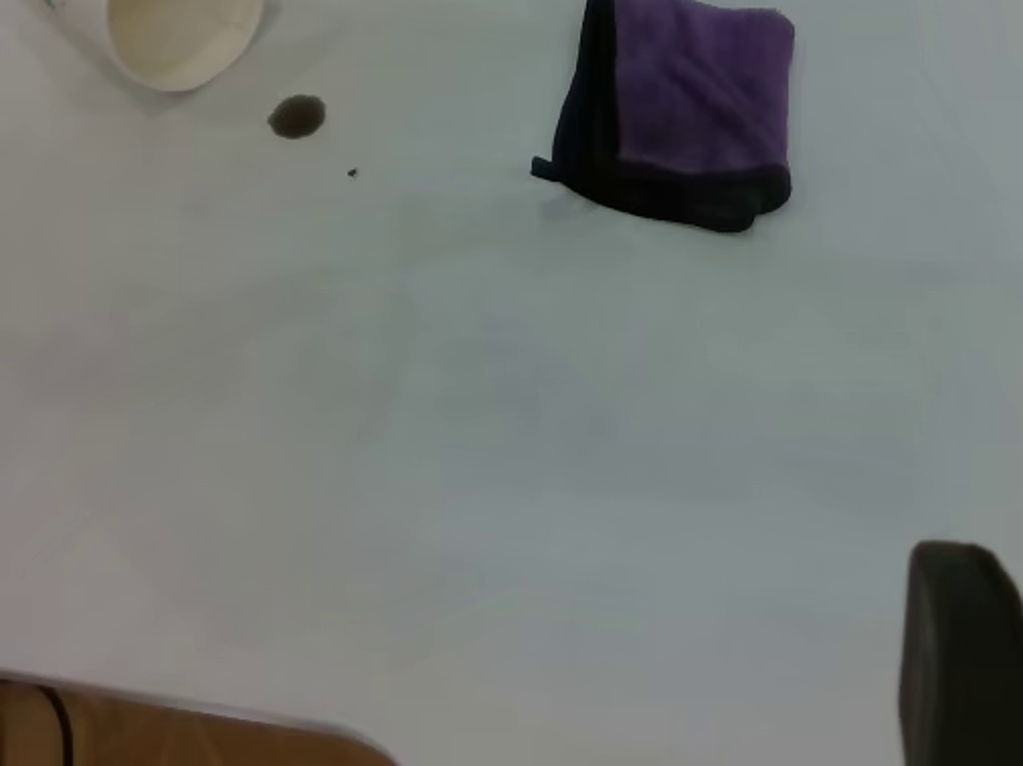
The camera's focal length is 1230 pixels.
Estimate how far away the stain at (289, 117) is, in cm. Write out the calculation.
True size ≈ 2.6 cm
Opposite edges: (269, 117), (324, 117)
Apparent size = 324 − 269 = 55 px
Depth = focal length × true size / apparent size = 1230 × 2.6 / 55 = 58.1 cm
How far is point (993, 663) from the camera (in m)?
0.10
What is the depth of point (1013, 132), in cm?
59.4
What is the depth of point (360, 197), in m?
0.57
